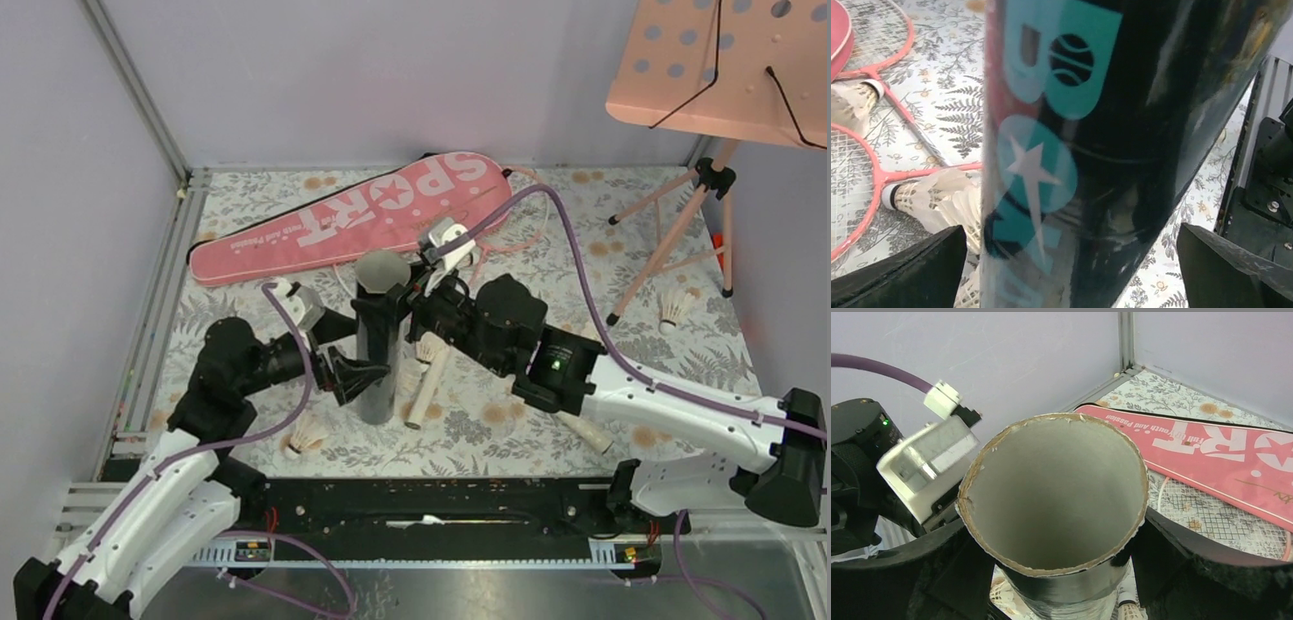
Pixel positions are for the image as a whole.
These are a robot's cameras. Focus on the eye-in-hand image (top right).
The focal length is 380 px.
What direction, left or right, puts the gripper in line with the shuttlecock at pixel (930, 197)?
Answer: left
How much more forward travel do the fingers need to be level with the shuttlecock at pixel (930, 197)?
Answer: 0.128 metres
